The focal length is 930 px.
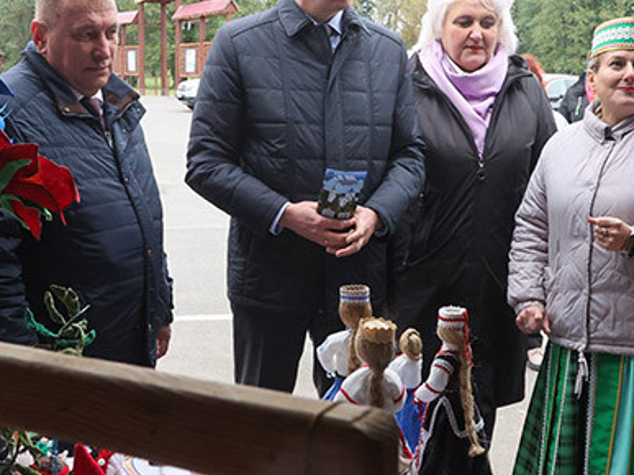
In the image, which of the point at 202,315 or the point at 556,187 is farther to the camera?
the point at 202,315

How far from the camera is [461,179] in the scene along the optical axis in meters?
2.59

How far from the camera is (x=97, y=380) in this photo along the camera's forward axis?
22.9 inches

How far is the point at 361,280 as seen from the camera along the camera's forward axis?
240cm

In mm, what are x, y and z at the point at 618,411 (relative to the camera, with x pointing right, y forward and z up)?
(728, 2265, -422)

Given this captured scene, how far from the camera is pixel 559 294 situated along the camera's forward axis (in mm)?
2320

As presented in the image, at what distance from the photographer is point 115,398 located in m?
0.58

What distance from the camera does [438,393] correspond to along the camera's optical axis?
1425 mm

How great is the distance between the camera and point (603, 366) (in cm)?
227

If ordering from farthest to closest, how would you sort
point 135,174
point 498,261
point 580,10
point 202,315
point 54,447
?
point 580,10
point 202,315
point 498,261
point 135,174
point 54,447

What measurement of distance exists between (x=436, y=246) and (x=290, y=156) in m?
0.51

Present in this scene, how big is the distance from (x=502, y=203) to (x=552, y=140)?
26 cm

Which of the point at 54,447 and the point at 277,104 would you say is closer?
the point at 54,447

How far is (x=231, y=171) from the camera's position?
2.33 meters

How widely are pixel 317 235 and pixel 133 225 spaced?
456mm

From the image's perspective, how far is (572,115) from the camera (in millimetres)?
6256

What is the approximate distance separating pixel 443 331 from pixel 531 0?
26375 mm

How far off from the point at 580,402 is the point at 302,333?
0.72 m

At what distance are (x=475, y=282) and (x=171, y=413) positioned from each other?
2.09 meters

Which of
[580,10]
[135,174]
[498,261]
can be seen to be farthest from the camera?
[580,10]

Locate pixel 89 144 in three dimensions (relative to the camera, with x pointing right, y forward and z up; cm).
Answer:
(-50, 203, 20)

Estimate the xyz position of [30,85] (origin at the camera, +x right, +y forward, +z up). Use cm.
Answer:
(-62, 199, 33)

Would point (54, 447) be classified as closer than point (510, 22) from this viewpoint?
Yes
